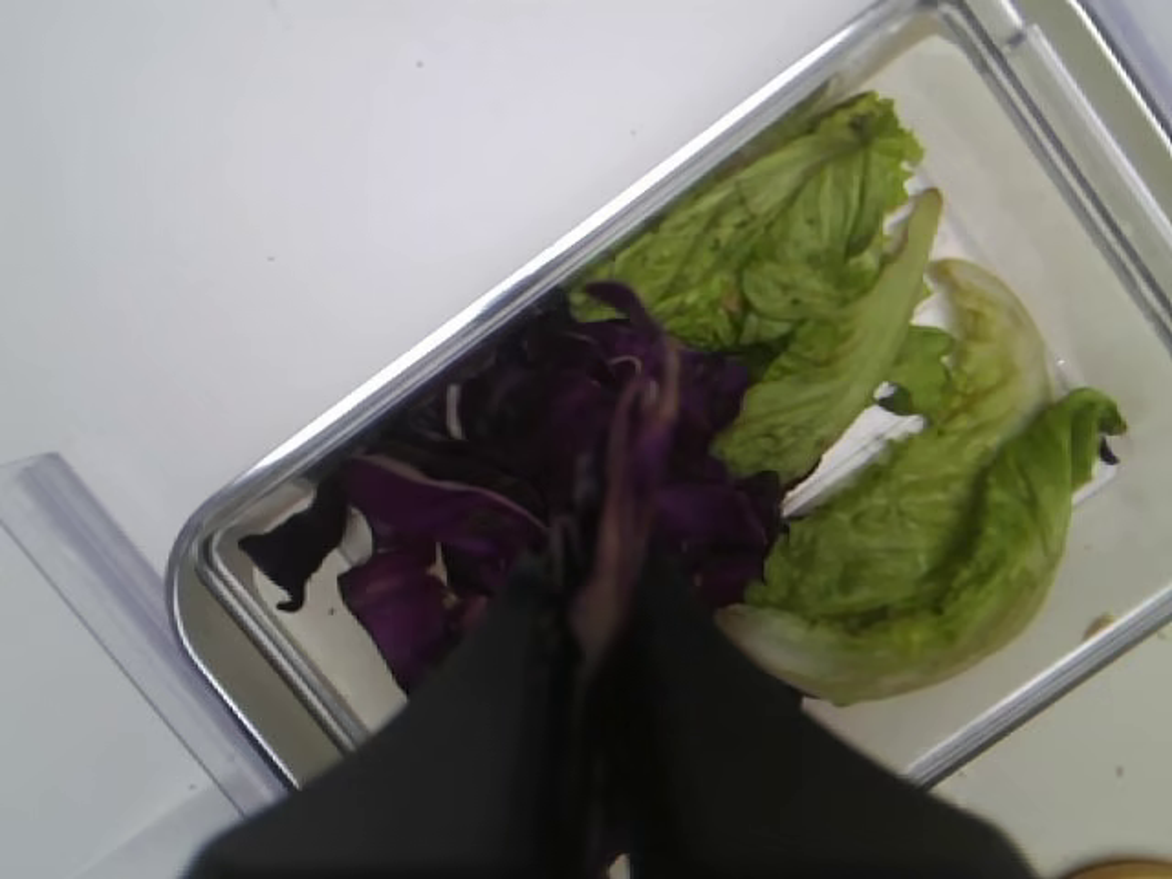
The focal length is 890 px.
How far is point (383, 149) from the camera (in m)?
0.226
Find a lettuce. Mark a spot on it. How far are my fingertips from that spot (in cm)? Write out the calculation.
Where the fingertips would meet: pixel (595, 603), depth ≈ 12.1 cm
Lettuce: pixel (918, 568), depth ≈ 21.5 cm
Ahead = object depth − fingertip depth = 21.5 − 12.1 = 9.4 cm
Right of the fingertips ≈ 7.8 cm
Down from the fingertips ≈ 1.3 cm
Total distance = √(ahead² + right² + down²) = √(9.4² + 7.8² + 1.3²) = 12.3 cm
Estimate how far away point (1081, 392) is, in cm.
21.5
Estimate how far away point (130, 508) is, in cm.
23.5
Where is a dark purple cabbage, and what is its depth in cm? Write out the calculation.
Location: (555, 444)
Opposite edges: (377, 647), (747, 378)
Span in the image = √((747 − 377)² + (647 − 378)²) = 457 px
True span ≈ 10.7 cm
Depth = focal length × true span ÷ span in the image = 890 × 10.7 ÷ 457 = 20.8 cm
